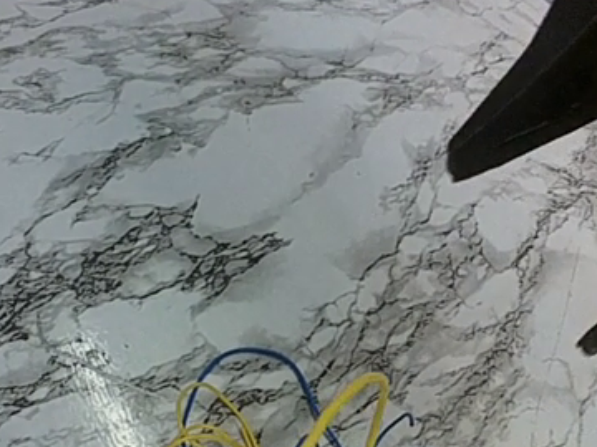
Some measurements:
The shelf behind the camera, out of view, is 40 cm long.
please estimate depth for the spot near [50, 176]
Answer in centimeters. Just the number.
29.4

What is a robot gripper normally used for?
It is used for grasping and moving objects.

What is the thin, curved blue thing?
It looks like a blue cable or wire.

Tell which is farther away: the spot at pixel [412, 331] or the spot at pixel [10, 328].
spot at pixel [412, 331]

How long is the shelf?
40 cm

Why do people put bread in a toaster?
They do it to make the bread warm, brown and crisp.

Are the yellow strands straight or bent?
The yellow strands are bent into loops.

